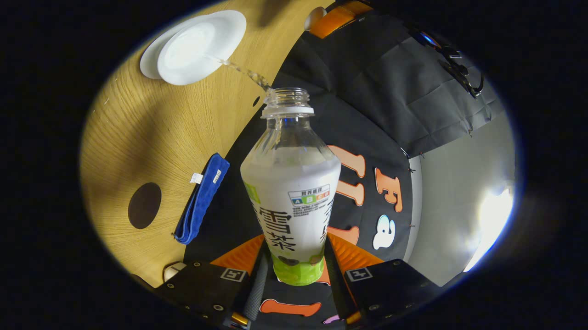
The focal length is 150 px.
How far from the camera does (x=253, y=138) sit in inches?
24.07

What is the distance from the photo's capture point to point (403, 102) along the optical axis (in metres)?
0.64

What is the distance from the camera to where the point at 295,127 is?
3.00 inches

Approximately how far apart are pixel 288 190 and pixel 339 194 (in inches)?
24.96

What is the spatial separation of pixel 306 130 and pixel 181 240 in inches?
18.98

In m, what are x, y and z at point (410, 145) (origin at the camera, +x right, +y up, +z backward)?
(1.109, 0.254, -1.092)

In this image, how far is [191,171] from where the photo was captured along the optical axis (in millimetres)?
308

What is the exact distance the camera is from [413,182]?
1.18m

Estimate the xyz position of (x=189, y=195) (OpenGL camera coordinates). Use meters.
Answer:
(-0.305, -0.088, -0.346)

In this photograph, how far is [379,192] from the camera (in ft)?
2.63

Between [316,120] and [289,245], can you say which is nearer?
[289,245]

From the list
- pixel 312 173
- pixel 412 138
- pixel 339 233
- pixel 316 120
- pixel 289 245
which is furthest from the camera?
pixel 412 138

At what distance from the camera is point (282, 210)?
0.230 ft

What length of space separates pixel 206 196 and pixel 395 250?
1166 millimetres

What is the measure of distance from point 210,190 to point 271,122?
0.48 m

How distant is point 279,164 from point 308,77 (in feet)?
2.41

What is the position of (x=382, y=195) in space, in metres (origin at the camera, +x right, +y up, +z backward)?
(0.552, -0.191, -0.808)

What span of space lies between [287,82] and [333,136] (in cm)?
40.6

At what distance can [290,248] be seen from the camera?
3.41 inches

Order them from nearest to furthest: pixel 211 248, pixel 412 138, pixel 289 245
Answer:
pixel 289 245
pixel 211 248
pixel 412 138

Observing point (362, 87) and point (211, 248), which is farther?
point (362, 87)

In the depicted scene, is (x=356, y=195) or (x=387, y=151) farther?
(x=387, y=151)

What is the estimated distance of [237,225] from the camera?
1.515 ft
